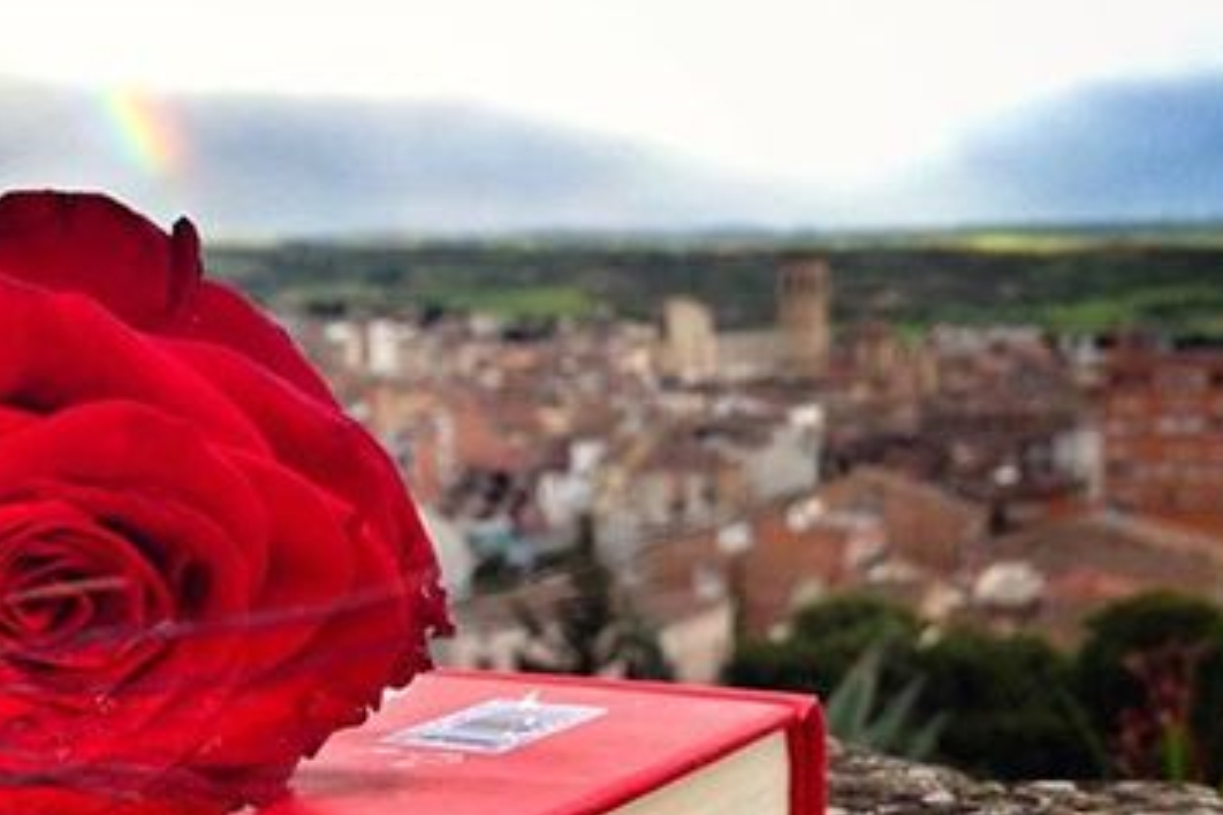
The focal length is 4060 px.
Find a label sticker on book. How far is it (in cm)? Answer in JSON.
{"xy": [495, 726], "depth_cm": 59.7}
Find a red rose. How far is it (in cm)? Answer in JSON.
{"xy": [15, 526], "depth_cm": 48.5}
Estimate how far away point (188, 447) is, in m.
0.489
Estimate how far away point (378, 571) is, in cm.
50.4
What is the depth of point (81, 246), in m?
0.514
